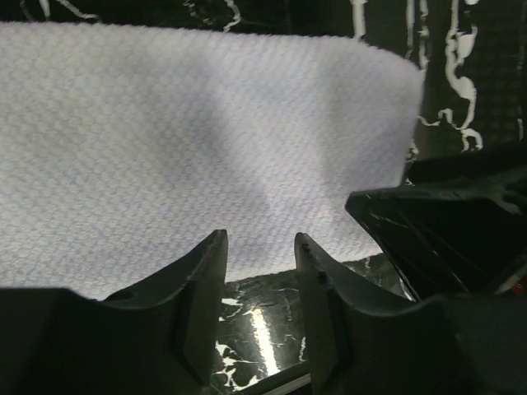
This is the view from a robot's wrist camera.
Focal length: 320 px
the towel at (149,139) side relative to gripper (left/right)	left
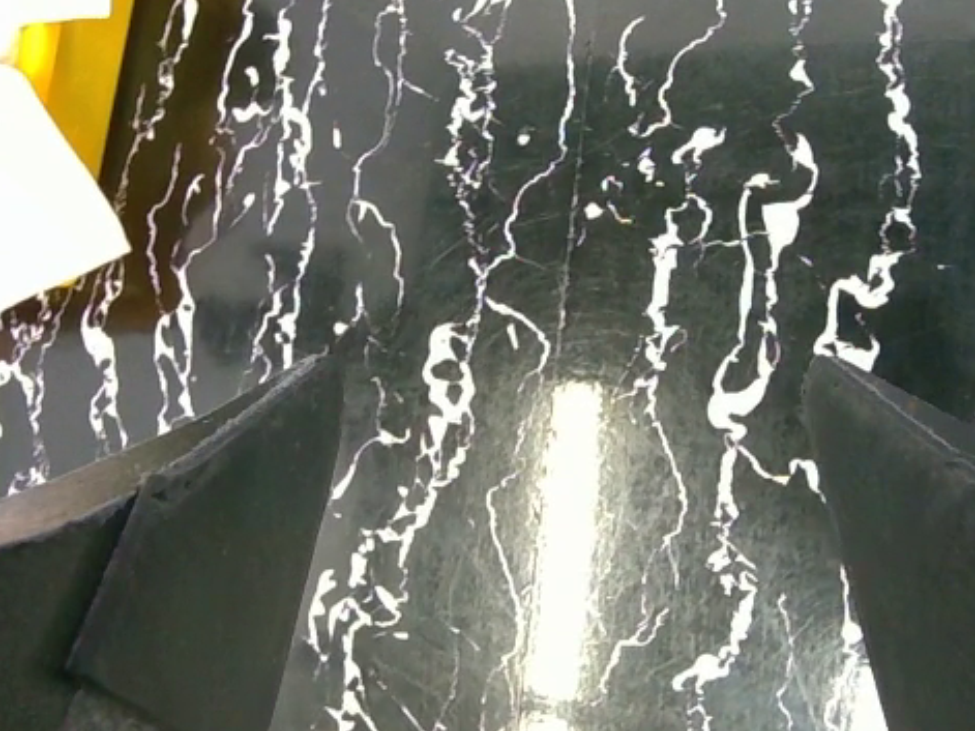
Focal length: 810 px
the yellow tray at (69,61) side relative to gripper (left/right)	left
